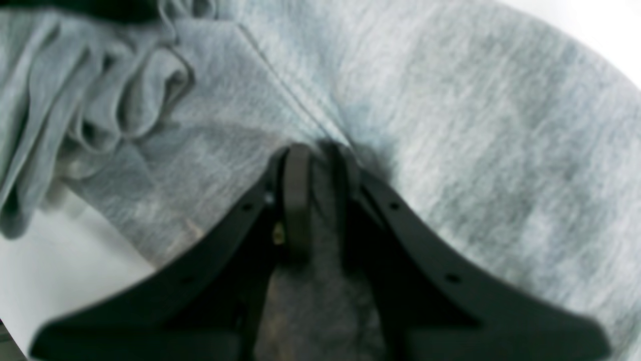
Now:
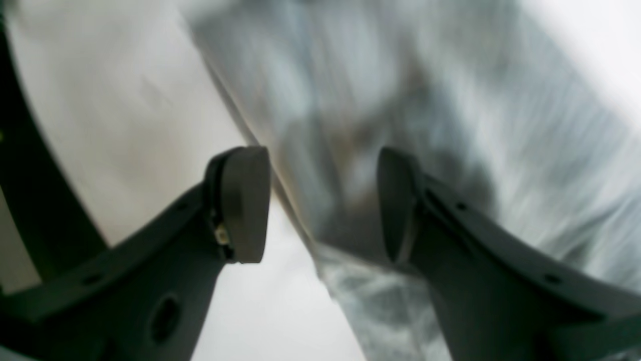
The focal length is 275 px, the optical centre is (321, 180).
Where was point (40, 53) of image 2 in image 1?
out of view
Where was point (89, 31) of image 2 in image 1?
out of view
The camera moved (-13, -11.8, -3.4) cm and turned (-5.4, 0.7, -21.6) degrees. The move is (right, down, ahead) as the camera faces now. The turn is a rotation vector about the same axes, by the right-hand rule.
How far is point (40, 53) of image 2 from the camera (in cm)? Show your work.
In image 1: out of view, so can't triangulate
Estimated depth ≈ 21.1 cm
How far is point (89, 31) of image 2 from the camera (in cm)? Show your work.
In image 1: out of view, so can't triangulate
Estimated depth ≈ 20.3 cm
